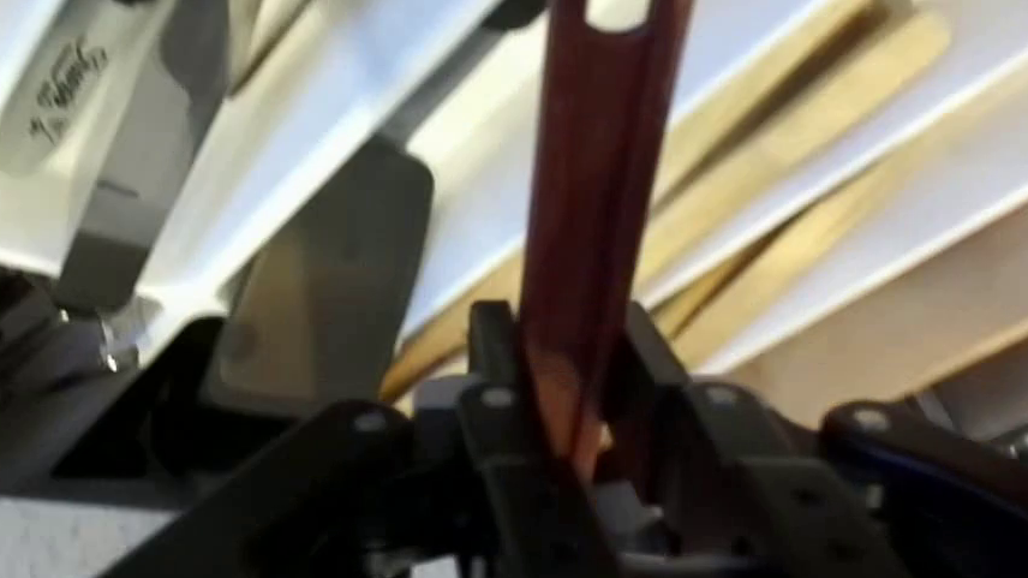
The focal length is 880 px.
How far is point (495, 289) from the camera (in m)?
0.390
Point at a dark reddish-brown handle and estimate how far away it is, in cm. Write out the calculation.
Pixel: (611, 69)
Edges: (537, 149), (655, 172)
Size in pixels = sqrt((655 - 537)^2 + (172 - 149)^2) = 120 px
Physical size ≈ 1.7 cm
Distance from the camera = focal length * physical size / size in pixels = 880 * 1.7 / 120 = 12.5 cm
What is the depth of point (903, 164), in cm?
34.6
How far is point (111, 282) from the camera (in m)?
0.326
